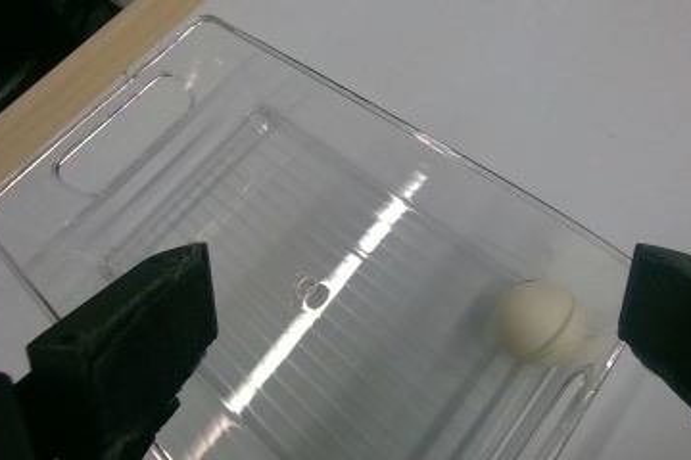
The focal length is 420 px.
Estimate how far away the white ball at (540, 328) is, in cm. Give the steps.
Actual size ≈ 3.7 cm
Opposite edges: (532, 362), (552, 282)
Size in the image = √((552 − 532)² + (362 − 282)²) = 82 px
Depth = focal length × actual size ÷ size in the image = 420 × 3.7 ÷ 82 = 19.0 cm
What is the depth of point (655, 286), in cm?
8.1
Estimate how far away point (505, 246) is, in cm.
23.7
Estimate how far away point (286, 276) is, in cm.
24.8
